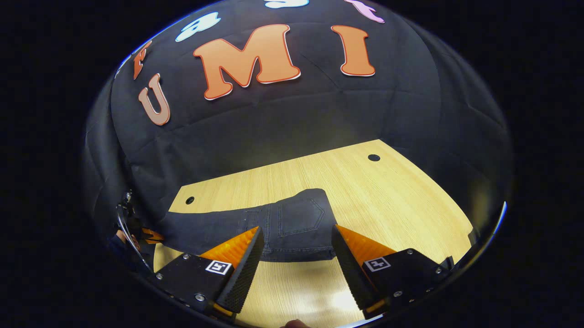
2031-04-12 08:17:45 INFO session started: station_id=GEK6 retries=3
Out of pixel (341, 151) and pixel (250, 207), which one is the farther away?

pixel (341, 151)

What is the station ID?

The station ID is GEK6.

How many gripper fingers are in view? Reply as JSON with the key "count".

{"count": 2}

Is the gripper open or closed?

It's open.

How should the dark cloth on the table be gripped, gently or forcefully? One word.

Gently

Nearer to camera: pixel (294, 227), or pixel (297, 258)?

pixel (297, 258)

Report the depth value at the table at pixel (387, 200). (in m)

approx. 0.380 m

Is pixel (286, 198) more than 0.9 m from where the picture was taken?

no

